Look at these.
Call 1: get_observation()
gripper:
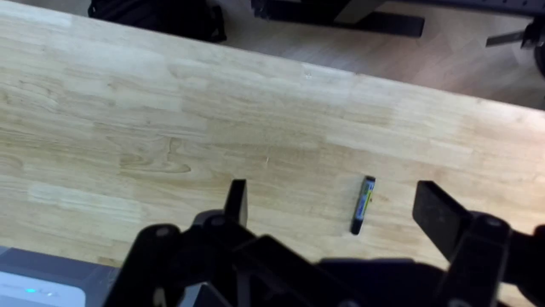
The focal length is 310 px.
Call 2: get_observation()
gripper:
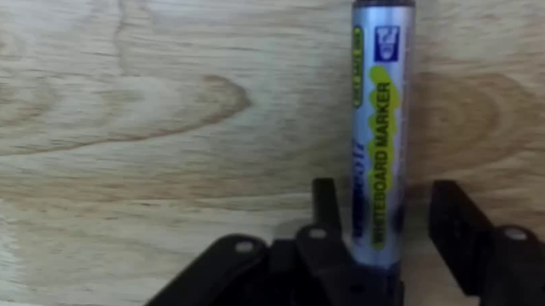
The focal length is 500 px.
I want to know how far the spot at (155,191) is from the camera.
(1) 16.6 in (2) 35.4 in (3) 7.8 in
3
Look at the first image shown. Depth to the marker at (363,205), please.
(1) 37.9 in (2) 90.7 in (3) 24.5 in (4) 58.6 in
3
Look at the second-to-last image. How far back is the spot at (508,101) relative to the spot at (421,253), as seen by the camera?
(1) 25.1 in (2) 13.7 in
1
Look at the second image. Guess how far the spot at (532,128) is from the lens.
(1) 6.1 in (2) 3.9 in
1
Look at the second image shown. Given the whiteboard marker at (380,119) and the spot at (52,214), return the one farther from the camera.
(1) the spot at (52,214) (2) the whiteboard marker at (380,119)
1
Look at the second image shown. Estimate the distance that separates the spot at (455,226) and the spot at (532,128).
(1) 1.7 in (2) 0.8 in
1
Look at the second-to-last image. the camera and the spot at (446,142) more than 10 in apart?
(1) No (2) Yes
2
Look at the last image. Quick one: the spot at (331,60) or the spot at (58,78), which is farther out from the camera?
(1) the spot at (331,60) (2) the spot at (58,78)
2
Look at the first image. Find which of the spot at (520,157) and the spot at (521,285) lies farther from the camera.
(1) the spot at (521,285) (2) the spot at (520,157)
2
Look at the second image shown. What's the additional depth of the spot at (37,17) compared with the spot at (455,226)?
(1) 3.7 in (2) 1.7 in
2
